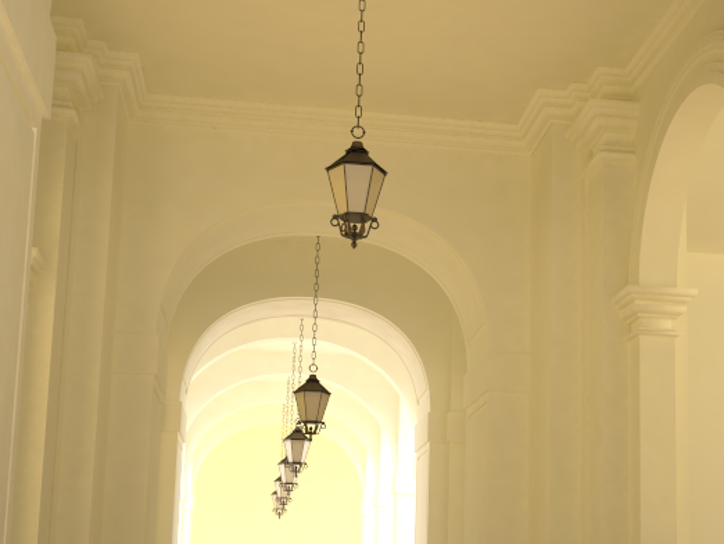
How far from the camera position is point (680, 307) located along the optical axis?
11.4 m

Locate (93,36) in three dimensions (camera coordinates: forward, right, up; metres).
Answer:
(12.29, -2.57, 2.24)

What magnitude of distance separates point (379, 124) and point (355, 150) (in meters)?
3.89

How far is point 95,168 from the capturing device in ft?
40.9

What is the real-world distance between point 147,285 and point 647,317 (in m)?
5.30

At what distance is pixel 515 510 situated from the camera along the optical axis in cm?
1294

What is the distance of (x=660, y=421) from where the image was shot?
11.2m

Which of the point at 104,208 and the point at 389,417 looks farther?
the point at 389,417

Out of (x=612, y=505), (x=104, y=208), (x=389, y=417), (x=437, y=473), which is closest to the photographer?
(x=612, y=505)

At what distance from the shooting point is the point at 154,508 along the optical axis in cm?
1373

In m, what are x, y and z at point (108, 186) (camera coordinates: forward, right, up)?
(12.42, -2.49, 0.82)

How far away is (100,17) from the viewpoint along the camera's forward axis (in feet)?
39.0

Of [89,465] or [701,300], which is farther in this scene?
[701,300]

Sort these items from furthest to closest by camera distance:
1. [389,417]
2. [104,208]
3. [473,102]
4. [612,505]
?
[389,417] → [473,102] → [104,208] → [612,505]

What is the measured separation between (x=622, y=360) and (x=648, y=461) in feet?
3.57

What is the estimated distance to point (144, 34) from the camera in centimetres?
1218

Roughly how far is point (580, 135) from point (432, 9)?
2.32m

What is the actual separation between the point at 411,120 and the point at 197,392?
14084 millimetres

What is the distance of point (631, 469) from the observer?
37.0ft

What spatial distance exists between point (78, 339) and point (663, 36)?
625 cm

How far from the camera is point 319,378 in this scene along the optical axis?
26.9m

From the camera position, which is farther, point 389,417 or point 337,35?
point 389,417

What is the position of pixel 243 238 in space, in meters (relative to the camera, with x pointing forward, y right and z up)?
(14.59, -1.38, 0.38)
